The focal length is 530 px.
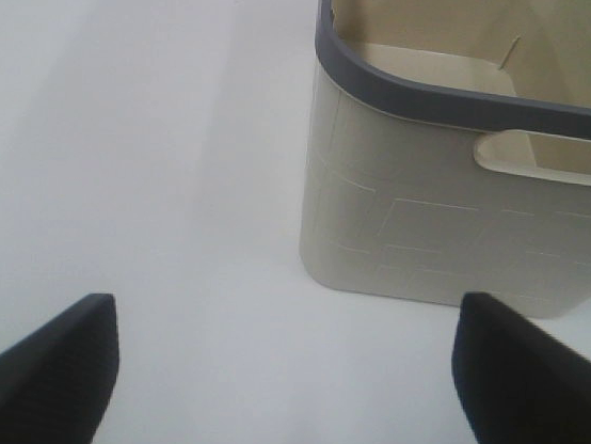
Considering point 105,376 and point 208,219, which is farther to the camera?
point 208,219

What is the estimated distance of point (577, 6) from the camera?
0.450 meters

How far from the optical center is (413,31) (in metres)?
0.555

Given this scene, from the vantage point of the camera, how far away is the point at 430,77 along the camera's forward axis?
1.819 ft

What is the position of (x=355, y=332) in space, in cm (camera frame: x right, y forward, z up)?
(4.2, 38.1, -7.7)

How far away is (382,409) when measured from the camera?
0.354 m

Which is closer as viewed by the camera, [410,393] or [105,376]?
[105,376]

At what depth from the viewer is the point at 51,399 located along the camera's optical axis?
0.289 ft

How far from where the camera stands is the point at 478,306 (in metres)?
0.109

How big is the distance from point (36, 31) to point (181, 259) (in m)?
0.301

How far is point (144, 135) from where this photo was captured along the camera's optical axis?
1.510 feet

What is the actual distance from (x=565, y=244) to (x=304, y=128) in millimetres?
249

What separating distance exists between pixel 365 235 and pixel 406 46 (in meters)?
0.322

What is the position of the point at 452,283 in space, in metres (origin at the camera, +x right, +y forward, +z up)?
(0.106, 0.367, -0.041)

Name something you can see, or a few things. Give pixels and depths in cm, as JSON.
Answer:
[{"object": "beige bin", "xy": [458, 223], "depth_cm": 30.5}]

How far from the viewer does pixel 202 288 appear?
387 millimetres

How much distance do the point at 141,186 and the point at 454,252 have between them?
0.814 ft

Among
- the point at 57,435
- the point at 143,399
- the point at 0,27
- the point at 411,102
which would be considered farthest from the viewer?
the point at 0,27
